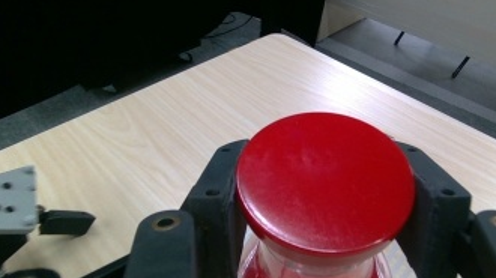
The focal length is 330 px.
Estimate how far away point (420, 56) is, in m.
1.899
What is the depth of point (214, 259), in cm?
7.3
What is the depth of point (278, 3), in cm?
140.4
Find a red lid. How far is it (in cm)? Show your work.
Position in the image: (325, 184)
Edge pixels: (237, 177), (414, 193)
Size in the image = sqrt((414 - 237)**2 + (193 - 177)**2) = 178 px
True size ~ 3.8 cm
Depth = focal length * true size / size in the image = 330 * 3.8 / 178 = 7.0 cm
